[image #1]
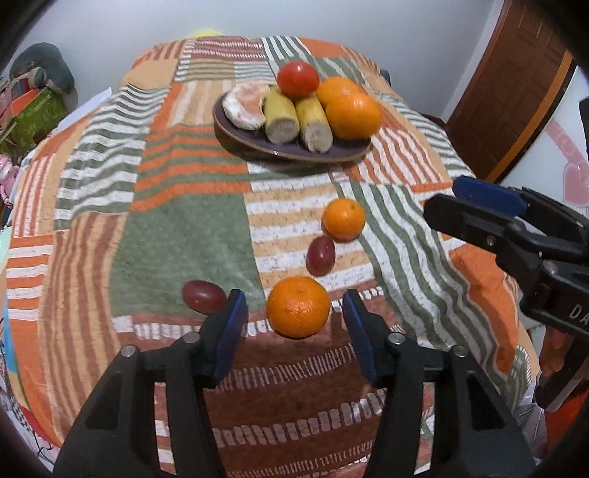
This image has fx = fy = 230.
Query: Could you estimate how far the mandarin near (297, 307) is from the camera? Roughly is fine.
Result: About 12 centimetres from the camera.
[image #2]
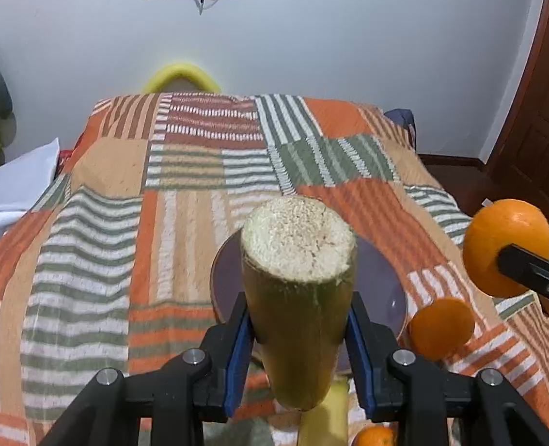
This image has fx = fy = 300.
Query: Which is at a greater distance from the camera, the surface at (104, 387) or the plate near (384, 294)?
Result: Probably the plate near (384, 294).
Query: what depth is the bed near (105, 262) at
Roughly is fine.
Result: Depth: 28 centimetres.
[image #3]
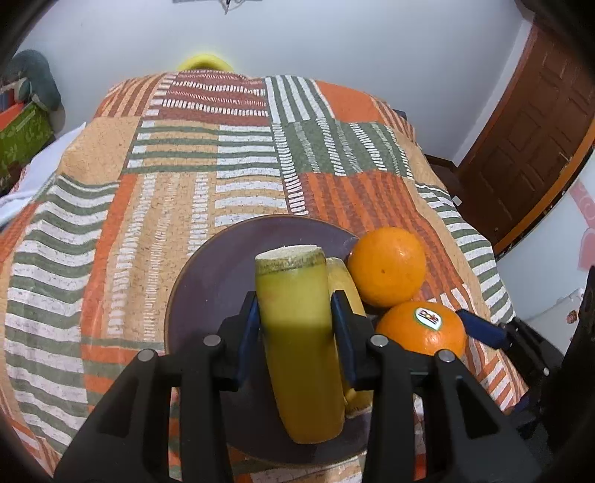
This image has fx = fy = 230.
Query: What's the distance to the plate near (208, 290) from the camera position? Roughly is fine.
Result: It's about 14 centimetres away.
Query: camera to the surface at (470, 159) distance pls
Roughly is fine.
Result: Roughly 151 centimetres.
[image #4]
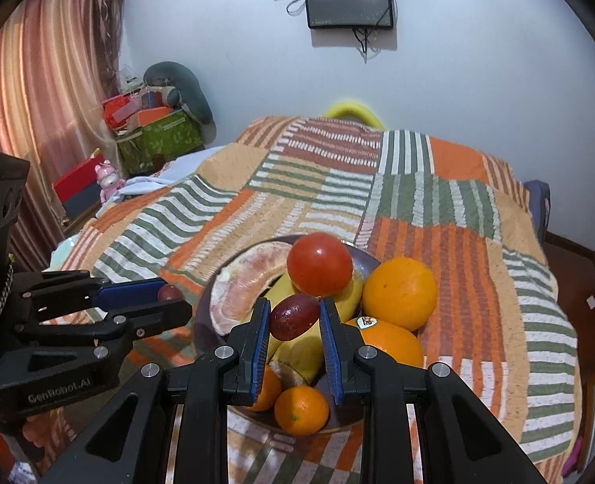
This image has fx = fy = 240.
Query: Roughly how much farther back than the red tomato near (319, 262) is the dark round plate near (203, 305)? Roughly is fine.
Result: Roughly 3 centimetres farther from the camera.
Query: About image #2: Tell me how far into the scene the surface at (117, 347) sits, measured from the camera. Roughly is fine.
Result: It's 22 centimetres away.
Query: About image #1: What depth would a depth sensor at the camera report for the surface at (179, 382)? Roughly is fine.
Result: 5 centimetres from the camera.
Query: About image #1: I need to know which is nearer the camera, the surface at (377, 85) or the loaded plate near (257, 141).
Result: It's the loaded plate near (257, 141).
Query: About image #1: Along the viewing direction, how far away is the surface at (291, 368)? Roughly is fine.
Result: That's 11 centimetres.
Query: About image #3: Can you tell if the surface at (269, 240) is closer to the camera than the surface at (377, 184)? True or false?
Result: true
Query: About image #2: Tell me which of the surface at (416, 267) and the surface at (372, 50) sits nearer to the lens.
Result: The surface at (416, 267) is in front.
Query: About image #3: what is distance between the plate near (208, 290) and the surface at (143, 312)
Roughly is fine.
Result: Roughly 5 centimetres in a straight line.
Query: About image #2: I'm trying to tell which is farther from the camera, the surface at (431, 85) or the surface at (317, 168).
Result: The surface at (431, 85), by depth.
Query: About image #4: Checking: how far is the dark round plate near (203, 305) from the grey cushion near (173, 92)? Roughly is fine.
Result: ~150 centimetres
